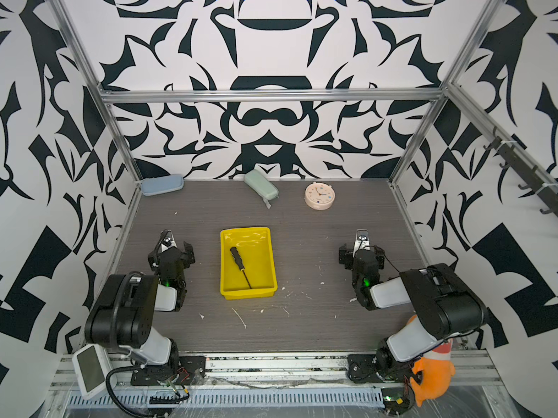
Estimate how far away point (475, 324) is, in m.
0.464
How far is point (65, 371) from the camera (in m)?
0.771
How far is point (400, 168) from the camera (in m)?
1.198
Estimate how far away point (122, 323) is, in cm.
45.3
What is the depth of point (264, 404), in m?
0.707
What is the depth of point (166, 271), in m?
0.721
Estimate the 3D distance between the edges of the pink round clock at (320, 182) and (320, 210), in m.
0.134
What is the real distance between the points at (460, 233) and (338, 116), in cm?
58.4
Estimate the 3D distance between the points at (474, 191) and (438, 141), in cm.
26.3
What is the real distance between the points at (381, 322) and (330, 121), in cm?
73.7
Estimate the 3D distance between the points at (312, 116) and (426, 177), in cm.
51.0
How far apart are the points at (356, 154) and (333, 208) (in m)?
0.268
